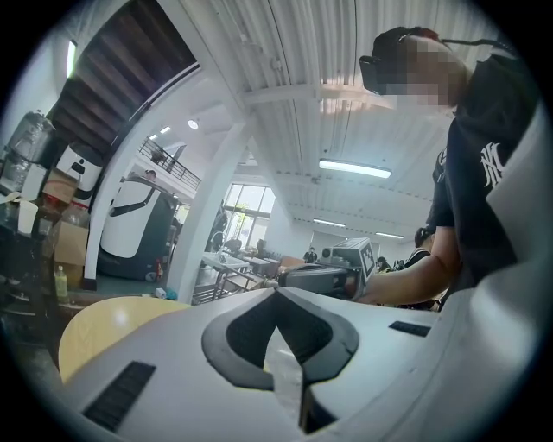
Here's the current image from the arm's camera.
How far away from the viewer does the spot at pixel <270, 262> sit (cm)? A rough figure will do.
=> 311 centimetres
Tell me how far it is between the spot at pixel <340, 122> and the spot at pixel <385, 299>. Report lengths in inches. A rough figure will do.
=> 80 inches
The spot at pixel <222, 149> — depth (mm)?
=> 1454 millimetres
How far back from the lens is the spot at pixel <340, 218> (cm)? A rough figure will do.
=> 446 centimetres
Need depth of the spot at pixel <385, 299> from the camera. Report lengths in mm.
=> 202 millimetres
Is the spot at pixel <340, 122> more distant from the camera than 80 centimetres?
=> Yes
